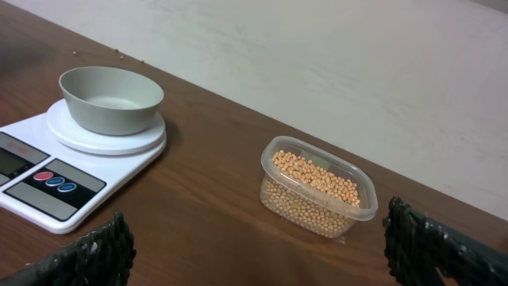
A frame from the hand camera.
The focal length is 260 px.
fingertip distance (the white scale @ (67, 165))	27.1 centimeters.
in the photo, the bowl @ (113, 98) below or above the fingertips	Above.
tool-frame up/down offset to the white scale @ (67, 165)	6.8 centimeters down.
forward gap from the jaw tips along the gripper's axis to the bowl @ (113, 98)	29.5 centimeters.
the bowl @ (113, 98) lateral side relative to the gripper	Left.
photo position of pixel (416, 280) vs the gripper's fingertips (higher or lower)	Lower.
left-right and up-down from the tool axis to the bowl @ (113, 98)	20.4 centimeters left / 2.7 centimeters down.
